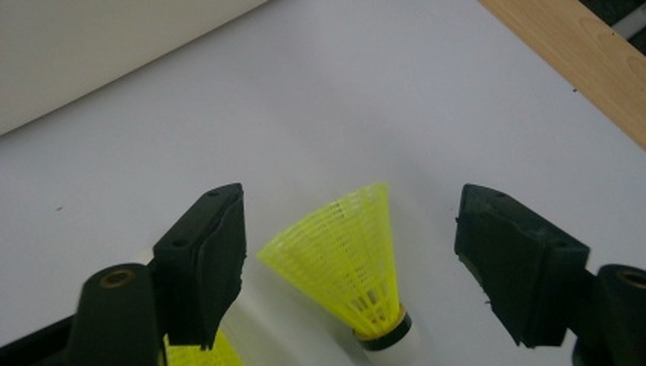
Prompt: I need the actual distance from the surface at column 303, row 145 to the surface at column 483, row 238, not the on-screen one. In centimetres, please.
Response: roughly 12.2 centimetres

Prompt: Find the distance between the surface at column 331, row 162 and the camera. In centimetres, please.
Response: roughly 19.1 centimetres

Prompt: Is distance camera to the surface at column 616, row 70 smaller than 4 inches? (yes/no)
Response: no

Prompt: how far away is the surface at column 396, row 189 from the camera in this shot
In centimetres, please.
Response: roughly 18.9 centimetres

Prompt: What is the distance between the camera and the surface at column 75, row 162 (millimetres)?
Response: roughly 177 millimetres

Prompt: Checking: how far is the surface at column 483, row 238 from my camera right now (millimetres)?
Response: roughly 89 millimetres

